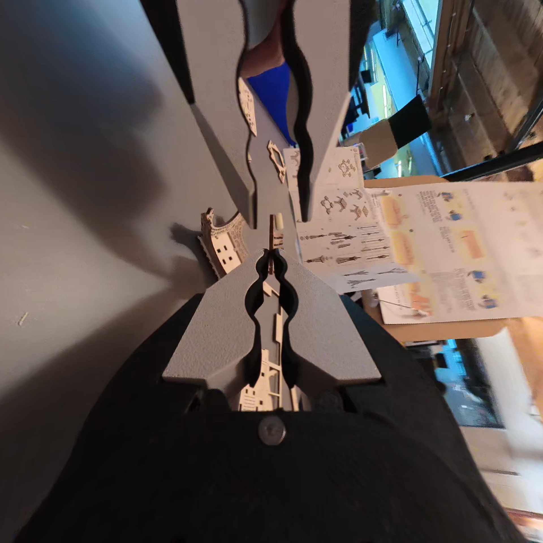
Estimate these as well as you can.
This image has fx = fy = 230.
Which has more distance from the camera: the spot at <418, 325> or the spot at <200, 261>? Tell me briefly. Looks like the spot at <418, 325>.
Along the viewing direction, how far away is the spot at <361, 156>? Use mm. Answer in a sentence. The spot at <361, 156> sits about 1865mm away.
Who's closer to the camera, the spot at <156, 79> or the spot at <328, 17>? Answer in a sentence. The spot at <328, 17> is nearer.
